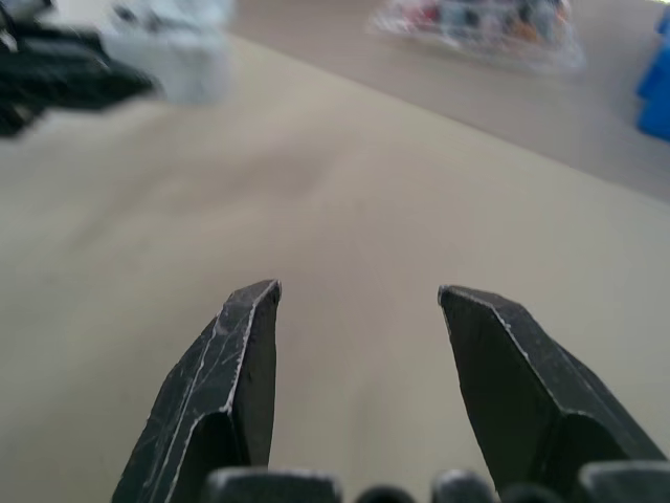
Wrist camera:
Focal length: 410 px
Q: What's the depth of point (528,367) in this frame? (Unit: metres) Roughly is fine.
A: About 0.06 m from the camera.
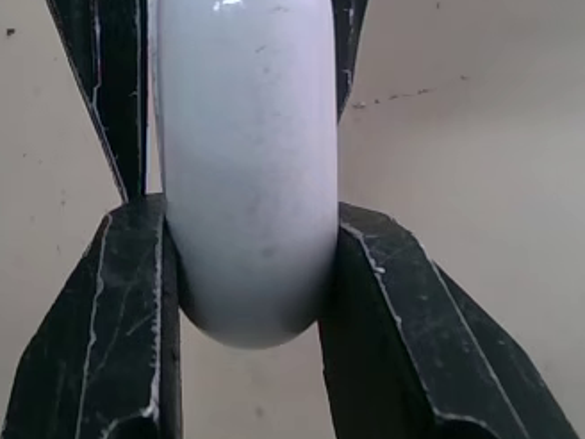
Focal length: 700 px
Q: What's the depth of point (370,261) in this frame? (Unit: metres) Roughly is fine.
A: About 0.08 m from the camera.
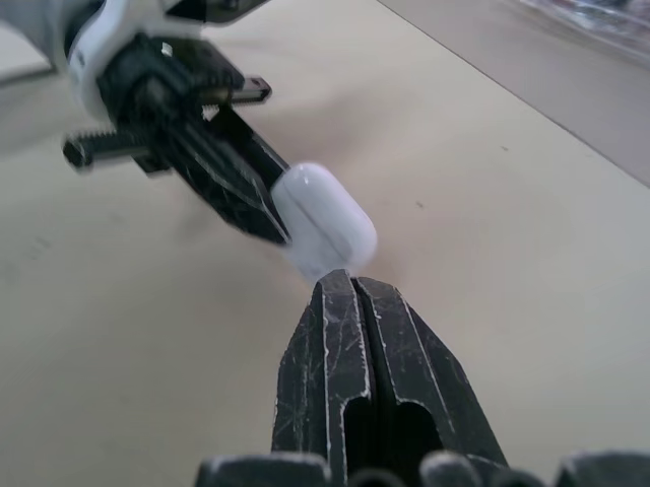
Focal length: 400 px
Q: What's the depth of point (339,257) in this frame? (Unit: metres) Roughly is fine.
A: About 0.16 m from the camera.
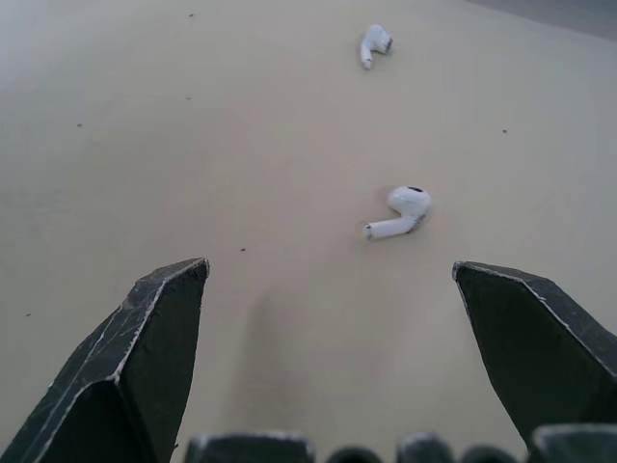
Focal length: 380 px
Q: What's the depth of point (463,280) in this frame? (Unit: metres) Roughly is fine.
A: About 0.10 m from the camera.
